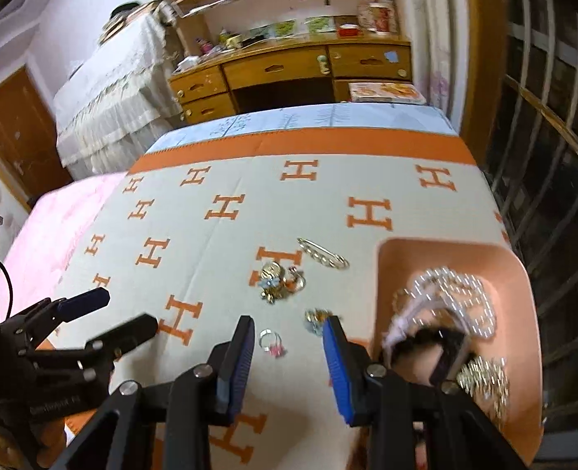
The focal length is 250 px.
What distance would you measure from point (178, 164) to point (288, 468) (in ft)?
1.546

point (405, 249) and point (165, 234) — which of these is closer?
point (405, 249)

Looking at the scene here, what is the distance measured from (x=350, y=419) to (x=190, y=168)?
1.390 ft

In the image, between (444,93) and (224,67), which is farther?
(224,67)

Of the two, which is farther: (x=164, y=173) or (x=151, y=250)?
(x=164, y=173)

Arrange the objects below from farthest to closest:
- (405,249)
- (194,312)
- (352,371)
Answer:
(194,312) → (405,249) → (352,371)

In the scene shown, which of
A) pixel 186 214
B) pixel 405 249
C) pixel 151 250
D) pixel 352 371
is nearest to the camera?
pixel 352 371

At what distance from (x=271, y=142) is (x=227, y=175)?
0.313 feet

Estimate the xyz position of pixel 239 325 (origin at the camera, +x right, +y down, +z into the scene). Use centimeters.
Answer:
(-2.3, 4.0, 10.7)

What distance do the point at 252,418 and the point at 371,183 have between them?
266 mm

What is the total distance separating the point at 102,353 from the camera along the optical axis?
99 mm

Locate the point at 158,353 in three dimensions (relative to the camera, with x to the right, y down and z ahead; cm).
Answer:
(-12.5, 11.0, 19.9)

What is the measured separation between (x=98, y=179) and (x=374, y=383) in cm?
123.0

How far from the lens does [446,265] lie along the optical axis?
179 millimetres

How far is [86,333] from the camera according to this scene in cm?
23.0

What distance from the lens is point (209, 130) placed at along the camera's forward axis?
0.501 m

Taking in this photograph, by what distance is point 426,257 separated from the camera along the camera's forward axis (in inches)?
7.01

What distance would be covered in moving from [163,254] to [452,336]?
0.305 metres

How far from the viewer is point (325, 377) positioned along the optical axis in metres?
0.162

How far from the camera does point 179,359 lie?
192 mm

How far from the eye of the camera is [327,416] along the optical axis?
143mm

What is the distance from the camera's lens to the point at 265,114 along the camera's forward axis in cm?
48.3

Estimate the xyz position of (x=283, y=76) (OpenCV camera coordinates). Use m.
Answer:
(-0.022, -0.702, 0.962)
